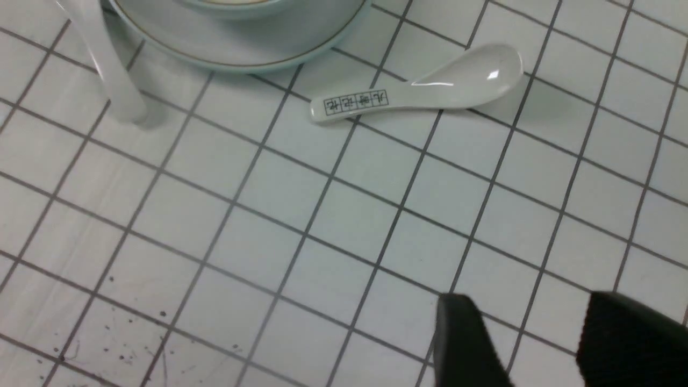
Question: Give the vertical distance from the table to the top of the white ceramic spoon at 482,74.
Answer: about 2.8 cm

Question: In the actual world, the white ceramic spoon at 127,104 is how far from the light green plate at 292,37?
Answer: about 10.9 cm

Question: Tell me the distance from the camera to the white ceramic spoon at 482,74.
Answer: about 30.9 cm

